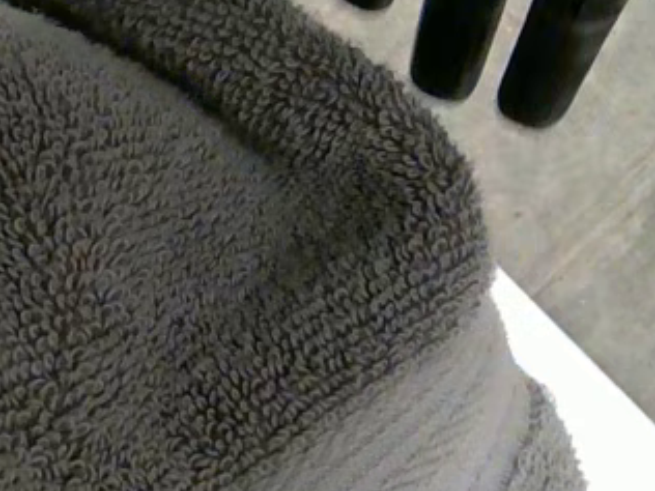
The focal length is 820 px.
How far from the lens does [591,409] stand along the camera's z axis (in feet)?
1.692

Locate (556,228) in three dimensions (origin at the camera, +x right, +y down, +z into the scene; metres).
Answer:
(0.166, -0.011, 0.631)

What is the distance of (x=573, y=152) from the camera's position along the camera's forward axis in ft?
2.072

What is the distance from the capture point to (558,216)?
0.631 metres

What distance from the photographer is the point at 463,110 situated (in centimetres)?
68.1

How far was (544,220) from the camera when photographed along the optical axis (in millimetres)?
636

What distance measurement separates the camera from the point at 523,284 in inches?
25.07

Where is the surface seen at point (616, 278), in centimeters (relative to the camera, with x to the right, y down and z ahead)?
(20.1, 2.4, 60.5)

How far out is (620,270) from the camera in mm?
604

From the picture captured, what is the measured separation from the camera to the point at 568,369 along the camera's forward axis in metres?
0.550

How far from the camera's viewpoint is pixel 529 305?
2.004 feet
